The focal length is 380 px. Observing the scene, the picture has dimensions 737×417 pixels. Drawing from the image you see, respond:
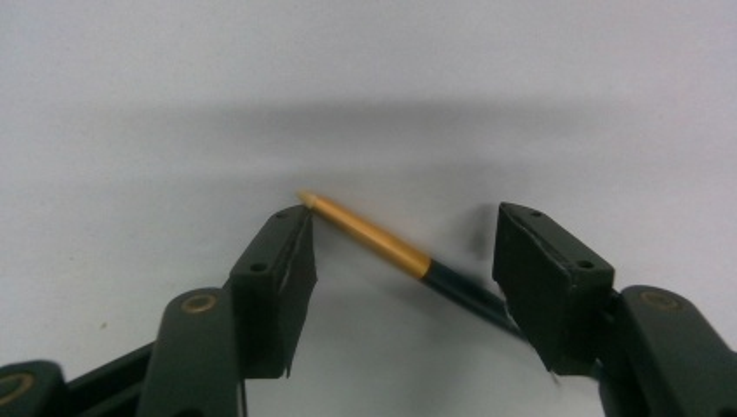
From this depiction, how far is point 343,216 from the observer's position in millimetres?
103

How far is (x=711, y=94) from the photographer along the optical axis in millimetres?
106

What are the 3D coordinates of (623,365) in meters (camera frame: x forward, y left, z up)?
(0.062, -0.042, -0.026)

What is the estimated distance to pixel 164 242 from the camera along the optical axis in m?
0.102

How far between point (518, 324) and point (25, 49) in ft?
0.435

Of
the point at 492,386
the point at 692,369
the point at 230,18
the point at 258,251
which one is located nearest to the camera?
the point at 692,369

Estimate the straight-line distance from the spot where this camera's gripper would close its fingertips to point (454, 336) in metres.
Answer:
0.036

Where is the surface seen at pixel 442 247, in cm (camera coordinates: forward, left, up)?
(10.9, -2.1, -1.1)

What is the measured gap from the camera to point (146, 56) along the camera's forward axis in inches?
3.64

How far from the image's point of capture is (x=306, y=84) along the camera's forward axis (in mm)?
97

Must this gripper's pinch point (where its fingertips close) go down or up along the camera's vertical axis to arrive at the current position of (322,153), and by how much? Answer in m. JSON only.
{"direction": "up", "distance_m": 0.022}

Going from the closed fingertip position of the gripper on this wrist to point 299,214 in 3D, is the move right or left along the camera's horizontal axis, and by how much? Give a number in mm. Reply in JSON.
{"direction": "left", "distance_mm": 26}

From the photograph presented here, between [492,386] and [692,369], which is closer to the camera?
[692,369]

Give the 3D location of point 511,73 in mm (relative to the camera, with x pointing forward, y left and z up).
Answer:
(101, -38, 36)

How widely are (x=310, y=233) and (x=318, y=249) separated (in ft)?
0.066

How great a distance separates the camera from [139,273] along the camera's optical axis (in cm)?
10.3

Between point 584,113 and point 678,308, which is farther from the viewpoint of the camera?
point 584,113

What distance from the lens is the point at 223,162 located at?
99 millimetres

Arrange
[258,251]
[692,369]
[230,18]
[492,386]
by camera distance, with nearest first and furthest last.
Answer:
[692,369] < [258,251] < [230,18] < [492,386]

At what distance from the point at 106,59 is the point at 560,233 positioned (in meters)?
0.113

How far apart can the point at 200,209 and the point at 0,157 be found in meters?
0.050

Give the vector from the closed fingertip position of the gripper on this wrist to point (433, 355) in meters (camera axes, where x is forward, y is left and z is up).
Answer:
(0.002, -0.010, -0.038)

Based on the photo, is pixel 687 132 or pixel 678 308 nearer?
pixel 678 308

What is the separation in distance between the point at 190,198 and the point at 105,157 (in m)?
0.023

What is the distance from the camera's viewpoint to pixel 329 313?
0.110 metres

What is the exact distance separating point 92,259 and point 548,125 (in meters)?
0.130

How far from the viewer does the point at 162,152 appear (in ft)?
0.320
